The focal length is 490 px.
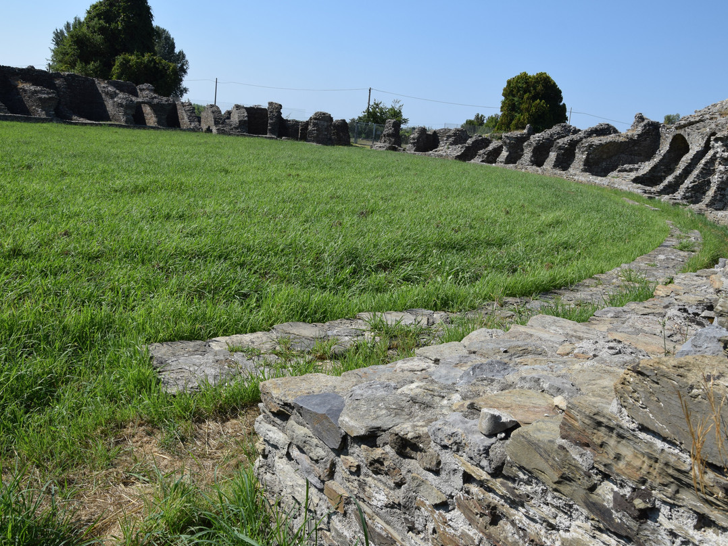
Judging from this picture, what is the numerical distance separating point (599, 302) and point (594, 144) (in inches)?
755

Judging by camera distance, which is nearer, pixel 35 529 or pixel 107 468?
pixel 35 529

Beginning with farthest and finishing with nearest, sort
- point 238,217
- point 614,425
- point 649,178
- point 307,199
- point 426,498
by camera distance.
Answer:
1. point 649,178
2. point 307,199
3. point 238,217
4. point 426,498
5. point 614,425

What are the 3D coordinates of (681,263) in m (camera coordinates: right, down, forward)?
(4.37, -0.14, 6.72)

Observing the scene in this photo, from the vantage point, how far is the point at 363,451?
1.76 meters

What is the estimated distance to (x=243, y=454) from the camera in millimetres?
2276

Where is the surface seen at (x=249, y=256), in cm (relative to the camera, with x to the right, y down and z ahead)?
(-113, -16, 481)

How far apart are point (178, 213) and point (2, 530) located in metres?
4.83

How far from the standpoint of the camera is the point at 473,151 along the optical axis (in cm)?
2711

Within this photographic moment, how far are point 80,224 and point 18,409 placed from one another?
310 cm

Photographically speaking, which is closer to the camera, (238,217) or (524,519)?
(524,519)

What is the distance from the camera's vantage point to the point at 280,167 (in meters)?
11.7

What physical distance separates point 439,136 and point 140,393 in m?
30.3

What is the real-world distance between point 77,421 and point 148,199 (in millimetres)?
4795

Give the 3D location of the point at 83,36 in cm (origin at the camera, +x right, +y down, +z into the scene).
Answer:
(-2079, -1750, 3614)

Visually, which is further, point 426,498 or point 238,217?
point 238,217

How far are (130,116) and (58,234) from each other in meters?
22.9

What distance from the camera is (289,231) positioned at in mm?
5774

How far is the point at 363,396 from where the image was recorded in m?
1.93

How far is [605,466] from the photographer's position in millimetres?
1256

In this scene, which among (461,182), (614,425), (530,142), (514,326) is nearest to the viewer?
(614,425)

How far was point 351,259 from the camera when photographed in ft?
17.2

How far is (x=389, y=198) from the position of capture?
9179 mm
